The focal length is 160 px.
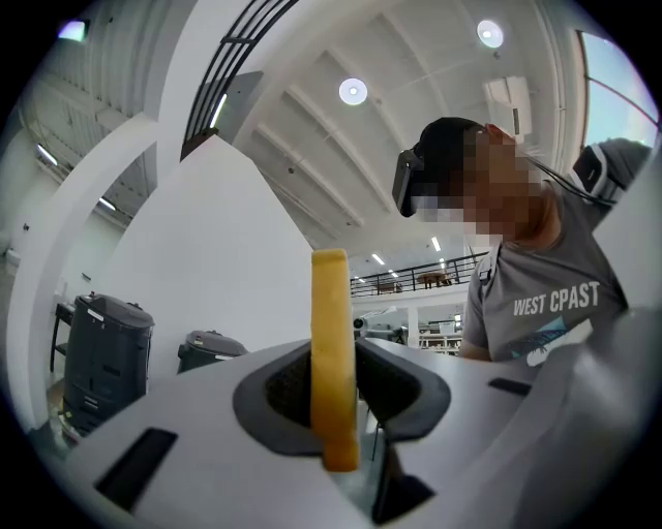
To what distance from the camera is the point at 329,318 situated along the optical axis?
3.89 inches

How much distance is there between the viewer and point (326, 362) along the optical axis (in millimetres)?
91

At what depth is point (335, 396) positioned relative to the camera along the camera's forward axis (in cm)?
8.2
